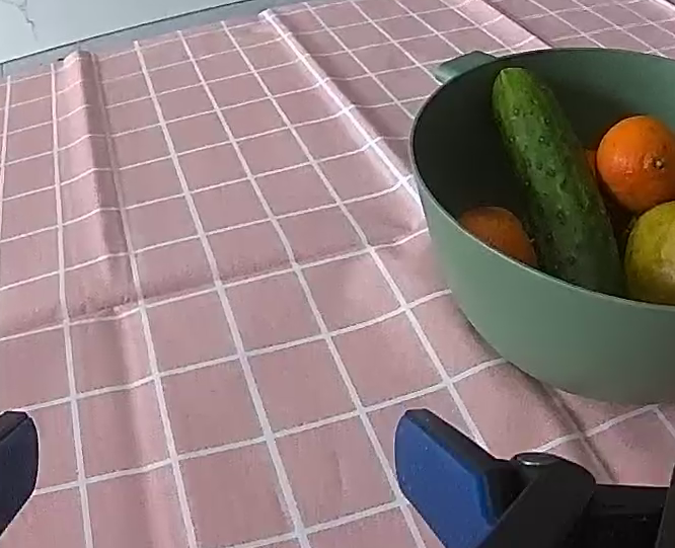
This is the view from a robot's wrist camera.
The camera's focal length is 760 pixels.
<question>farther from camera: pixel 5,21 or pixel 579,369? Use a full sentence.</question>
<answer>Between pixel 5,21 and pixel 579,369, the more distant from the lens is pixel 5,21.</answer>
<question>Locate a bowl and estimate the distance from the camera (mm). (Use can't see it if it's out of view.)</question>
<answer>617,348, 245mm</answer>
<question>Locate a cucumber with one point. (Use can't see it if it's out of view.)</question>
<answer>551,176</answer>
<question>Pixel 15,19 — depth? (Unit: mm) Tell me briefly.</question>
<answer>Pixel 15,19 is at a depth of 1575mm.</answer>
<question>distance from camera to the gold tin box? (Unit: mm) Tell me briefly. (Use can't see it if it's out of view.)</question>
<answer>can't see it</answer>
